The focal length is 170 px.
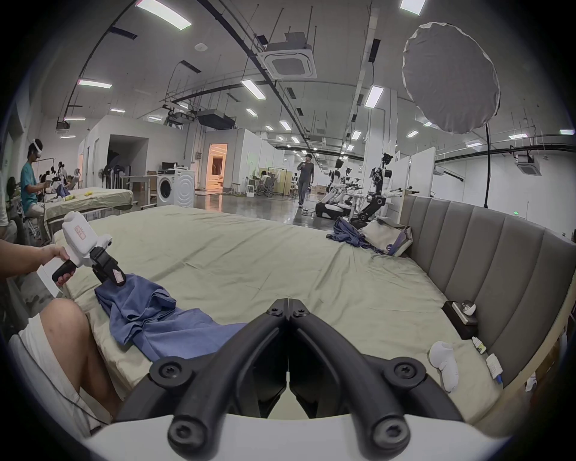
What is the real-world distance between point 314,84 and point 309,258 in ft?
24.20

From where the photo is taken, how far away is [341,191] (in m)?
4.33

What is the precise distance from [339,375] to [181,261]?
587 millimetres

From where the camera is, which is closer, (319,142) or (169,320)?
(169,320)

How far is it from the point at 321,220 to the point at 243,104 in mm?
6558

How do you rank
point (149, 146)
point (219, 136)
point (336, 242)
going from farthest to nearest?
point (219, 136), point (149, 146), point (336, 242)

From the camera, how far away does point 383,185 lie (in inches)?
89.76

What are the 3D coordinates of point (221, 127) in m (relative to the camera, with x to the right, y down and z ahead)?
(-3.032, -4.712, 6.508)

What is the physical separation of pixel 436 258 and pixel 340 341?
2.557ft

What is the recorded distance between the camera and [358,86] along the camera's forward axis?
148.23 inches

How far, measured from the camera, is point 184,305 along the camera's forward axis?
1.052 feet

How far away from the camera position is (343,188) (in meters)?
4.07

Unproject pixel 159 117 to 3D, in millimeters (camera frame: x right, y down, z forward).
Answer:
(-5731, -5045, 5043)

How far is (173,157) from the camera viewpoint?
20.833 ft

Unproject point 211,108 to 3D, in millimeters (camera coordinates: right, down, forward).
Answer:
(-3585, -5707, 6100)

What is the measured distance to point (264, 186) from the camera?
6992mm

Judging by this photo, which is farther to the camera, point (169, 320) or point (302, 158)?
point (302, 158)

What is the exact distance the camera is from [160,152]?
18.440 ft

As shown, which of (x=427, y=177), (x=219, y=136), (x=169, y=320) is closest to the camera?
(x=169, y=320)

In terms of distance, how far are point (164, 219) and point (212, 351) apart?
0.99m

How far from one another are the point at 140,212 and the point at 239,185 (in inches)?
241.67

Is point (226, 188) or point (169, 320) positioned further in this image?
point (226, 188)

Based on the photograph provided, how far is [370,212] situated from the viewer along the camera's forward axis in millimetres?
2567
